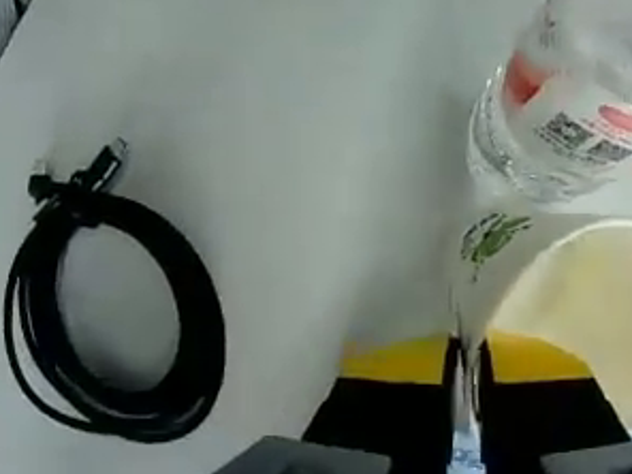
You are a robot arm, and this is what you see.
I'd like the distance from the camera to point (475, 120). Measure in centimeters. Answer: 17.2
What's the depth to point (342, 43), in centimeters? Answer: 19.3
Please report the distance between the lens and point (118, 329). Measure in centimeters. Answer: 18.7
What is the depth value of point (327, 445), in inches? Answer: 3.0
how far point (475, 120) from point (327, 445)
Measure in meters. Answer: 0.144
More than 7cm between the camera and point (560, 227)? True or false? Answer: True
